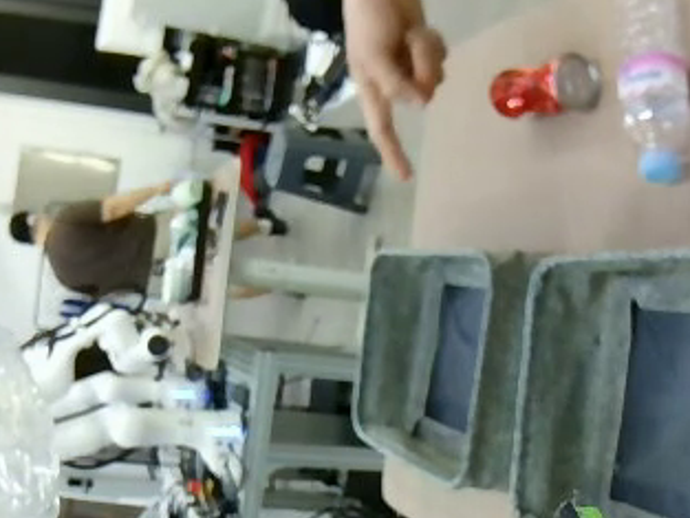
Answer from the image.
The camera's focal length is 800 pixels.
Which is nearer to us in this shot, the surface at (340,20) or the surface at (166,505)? The surface at (340,20).
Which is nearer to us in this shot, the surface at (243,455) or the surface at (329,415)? The surface at (243,455).
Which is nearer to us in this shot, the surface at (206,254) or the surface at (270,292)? The surface at (206,254).
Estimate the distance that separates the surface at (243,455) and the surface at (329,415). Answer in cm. 49cm.
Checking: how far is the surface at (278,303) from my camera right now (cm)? 307cm.
